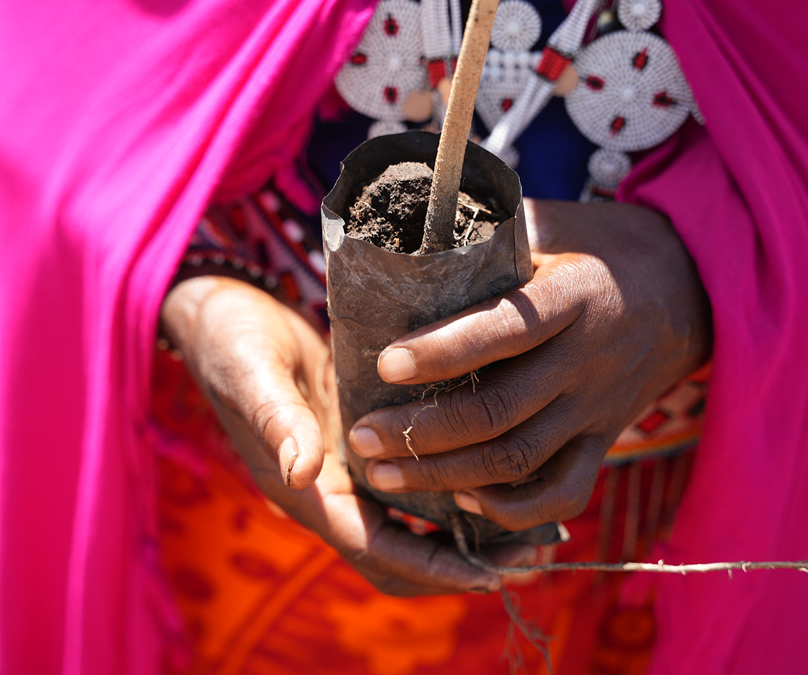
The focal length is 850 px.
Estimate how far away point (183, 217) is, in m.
0.366
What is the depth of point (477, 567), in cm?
34.7
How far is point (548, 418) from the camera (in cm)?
31.0
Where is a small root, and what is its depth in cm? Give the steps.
Position in the image: (434, 399)
Opposite edges: (404, 437), (472, 370)
Apparent size = √((472 - 404)² + (437 - 370)²) = 95 px
Actual size ≈ 3.4 cm
Distance = focal length · actual size / apparent size = 850 · 3.4 / 95 = 30.4 cm
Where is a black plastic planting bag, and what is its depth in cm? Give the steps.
Position in the image: (413, 299)
Opposite edges: (413, 132), (413, 512)
Apparent size = 512 - 132 = 380 px
Actual size ≈ 12.8 cm
Distance = focal length · actual size / apparent size = 850 · 12.8 / 380 = 28.6 cm
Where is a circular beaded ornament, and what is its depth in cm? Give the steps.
Position in the image: (628, 92)
Opposite edges: (596, 144), (661, 39)
Apparent size = √((661 - 596)² + (144 - 39)²) = 123 px
Actual size ≈ 5.3 cm
Distance = focal length · actual size / apparent size = 850 · 5.3 / 123 = 36.6 cm
